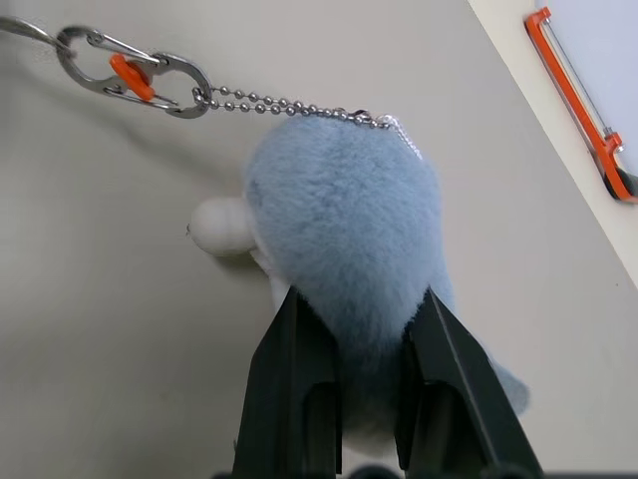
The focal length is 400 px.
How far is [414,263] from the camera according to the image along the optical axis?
2.73 inches

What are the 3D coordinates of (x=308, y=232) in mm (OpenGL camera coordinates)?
(-1, 1, -68)

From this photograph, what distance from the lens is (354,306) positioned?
66 millimetres

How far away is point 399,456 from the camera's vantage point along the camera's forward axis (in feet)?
0.233

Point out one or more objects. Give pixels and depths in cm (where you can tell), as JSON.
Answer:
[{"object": "metal clip", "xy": [130, 71]}, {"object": "small blue-grey plush toy", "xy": [344, 229], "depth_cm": 6.7}]

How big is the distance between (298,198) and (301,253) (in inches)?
0.40

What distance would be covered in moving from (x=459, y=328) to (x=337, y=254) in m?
0.025

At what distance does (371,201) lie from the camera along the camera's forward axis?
69mm

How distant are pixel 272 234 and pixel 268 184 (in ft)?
0.034

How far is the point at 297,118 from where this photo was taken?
0.083 meters

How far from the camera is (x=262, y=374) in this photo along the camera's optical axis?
0.199ft

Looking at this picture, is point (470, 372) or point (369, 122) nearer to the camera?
point (470, 372)

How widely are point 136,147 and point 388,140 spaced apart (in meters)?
0.076

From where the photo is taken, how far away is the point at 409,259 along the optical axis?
0.226 feet

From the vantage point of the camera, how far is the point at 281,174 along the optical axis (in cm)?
7.4

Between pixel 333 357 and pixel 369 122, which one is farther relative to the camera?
pixel 369 122

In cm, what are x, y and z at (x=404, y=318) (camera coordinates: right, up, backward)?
(1.6, -1.4, -6.8)
